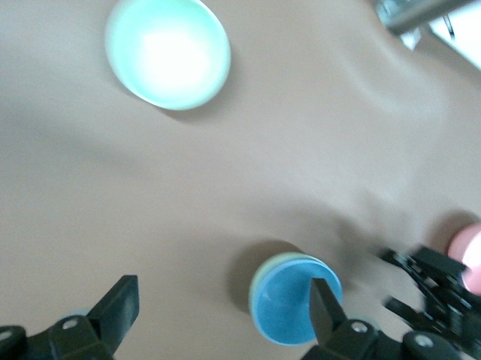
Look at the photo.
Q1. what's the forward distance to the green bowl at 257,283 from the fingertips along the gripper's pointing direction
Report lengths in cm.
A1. 23.0

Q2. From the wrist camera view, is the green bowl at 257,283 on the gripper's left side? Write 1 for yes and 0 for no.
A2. 0

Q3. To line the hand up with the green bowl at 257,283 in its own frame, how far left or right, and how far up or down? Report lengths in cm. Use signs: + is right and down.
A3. (3.0, 9.7)

